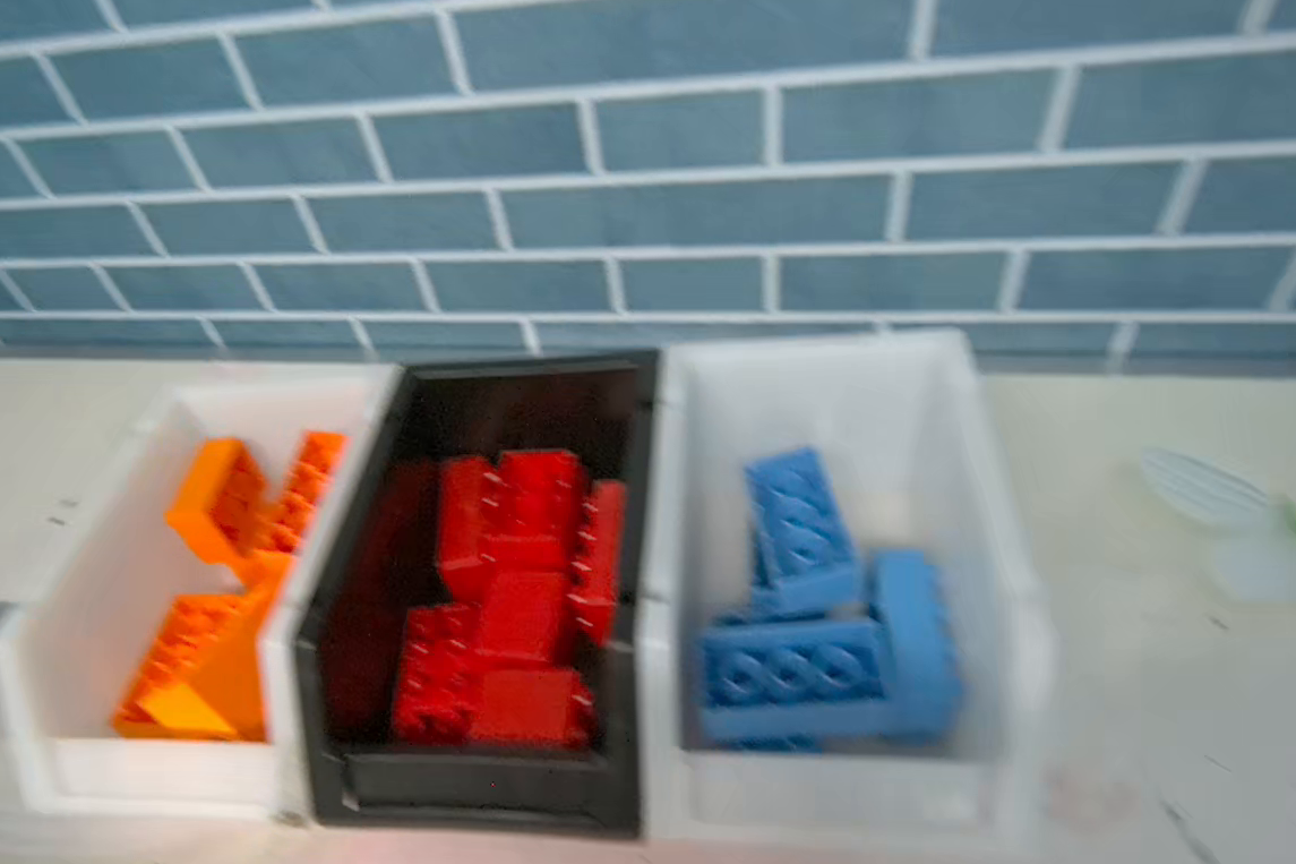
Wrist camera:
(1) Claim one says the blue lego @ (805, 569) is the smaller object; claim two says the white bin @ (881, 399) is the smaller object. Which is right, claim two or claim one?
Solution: claim one
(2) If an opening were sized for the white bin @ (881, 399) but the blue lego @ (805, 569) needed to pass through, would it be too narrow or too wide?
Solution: too wide
